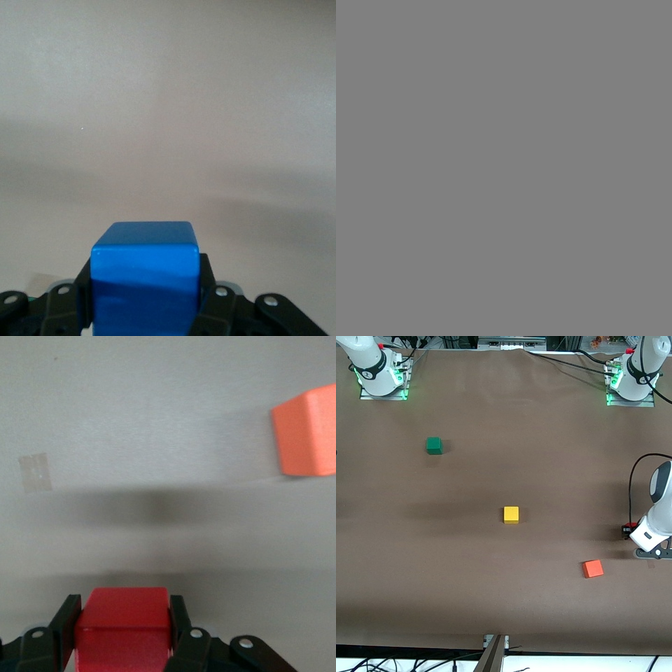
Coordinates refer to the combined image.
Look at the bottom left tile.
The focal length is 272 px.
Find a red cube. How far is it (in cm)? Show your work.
Pixel: (122, 624)
Edge pixels: (74, 629), (171, 629)
Size in the image = 171 − 74 = 97 px
Physical size ≈ 4.7 cm
Distance from the camera = focal length × physical size ÷ size in the image = 272 × 4.7 ÷ 97 = 13.2 cm
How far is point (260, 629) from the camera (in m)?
0.22
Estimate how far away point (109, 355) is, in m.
0.20
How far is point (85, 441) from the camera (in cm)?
20.5
